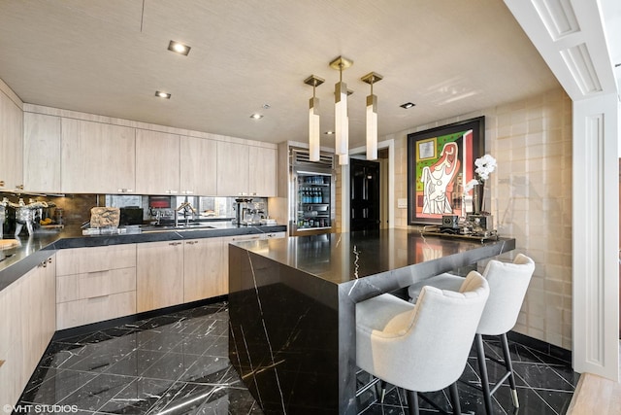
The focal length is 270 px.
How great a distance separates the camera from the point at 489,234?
7.55 ft

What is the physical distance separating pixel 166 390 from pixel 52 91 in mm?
2661

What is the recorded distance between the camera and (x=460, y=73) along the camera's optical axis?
6.77 ft

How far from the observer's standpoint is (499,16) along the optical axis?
1.43 m

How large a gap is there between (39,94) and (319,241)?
2.86m

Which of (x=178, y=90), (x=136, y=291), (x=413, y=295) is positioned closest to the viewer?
(x=413, y=295)

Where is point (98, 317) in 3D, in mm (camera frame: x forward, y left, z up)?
(2705, 2140, -1107)

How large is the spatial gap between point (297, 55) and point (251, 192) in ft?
8.61

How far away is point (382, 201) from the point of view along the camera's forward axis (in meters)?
5.59

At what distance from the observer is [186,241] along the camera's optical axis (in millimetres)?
3240

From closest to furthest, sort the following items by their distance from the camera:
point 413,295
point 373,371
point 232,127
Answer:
point 373,371
point 413,295
point 232,127

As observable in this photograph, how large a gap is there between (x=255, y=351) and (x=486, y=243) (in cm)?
181

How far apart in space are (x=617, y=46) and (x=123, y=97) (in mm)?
3827

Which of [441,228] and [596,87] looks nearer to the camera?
[596,87]

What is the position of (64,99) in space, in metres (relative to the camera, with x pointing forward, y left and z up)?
(2.54, 2.33, 1.02)

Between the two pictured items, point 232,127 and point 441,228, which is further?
point 232,127

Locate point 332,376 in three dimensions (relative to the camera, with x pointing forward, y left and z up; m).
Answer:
(1.02, -0.08, -0.65)

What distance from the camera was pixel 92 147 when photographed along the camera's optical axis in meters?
2.97

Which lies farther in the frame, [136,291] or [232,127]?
[232,127]

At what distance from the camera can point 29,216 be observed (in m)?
2.54

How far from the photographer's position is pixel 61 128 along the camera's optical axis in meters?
2.81

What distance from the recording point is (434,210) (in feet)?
10.6

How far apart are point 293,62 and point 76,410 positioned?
2.63m
